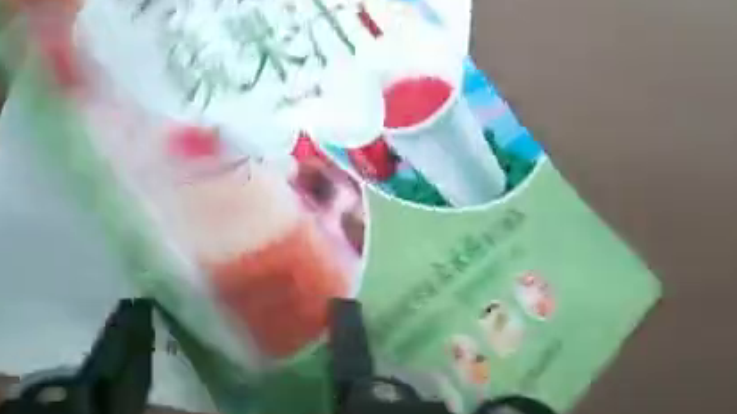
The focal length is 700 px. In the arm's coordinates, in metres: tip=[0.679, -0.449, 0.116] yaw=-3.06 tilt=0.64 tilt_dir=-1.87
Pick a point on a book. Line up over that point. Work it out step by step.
Book: at (277, 297)
Spot straight below the gripper: (210, 356)
Offset right in the picture: about 0.021 m
Offset up in the picture: about 0.018 m
Picture right, in the arm's axes = (cos(yaw), sin(yaw)) = (cos(-3.06), sin(-3.06)) = (-0.997, -0.082)
Picture up, in the arm's axes = (-sin(yaw), cos(yaw)) = (0.082, -0.997)
Move = offset right * picture right + offset up * picture up = 0.021 * (-0.997, -0.082) + 0.018 * (0.082, -0.997) = (-0.019, -0.020) m
New position = tip + move = (0.679, -0.449) + (-0.019, -0.020) = (0.660, -0.469) m
Distance to move = sqrt((-0.019)^2 + (-0.020)^2) = 0.028 m
Lined up before moving (within 0.02 m)? 0.028 >= 0.02, so no
